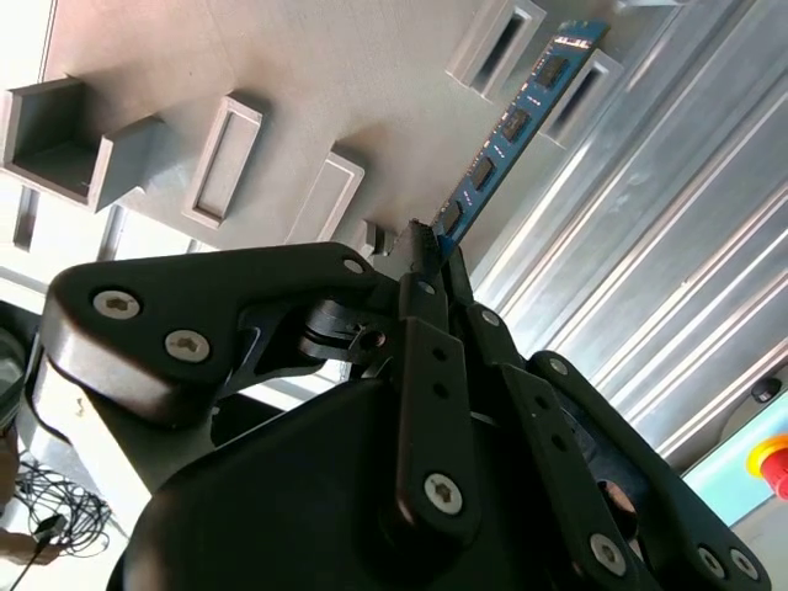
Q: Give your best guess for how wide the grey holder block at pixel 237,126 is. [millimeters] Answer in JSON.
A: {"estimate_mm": 18}
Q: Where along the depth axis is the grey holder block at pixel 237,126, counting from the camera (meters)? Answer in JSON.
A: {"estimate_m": 0.201}
